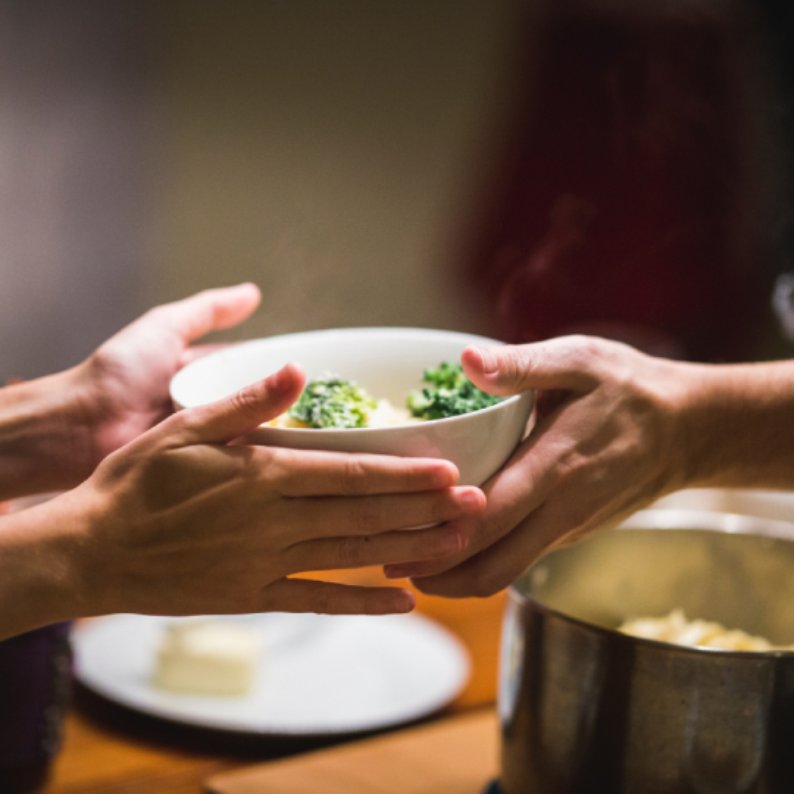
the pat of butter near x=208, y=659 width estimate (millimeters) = 55
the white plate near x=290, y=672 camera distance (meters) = 0.770
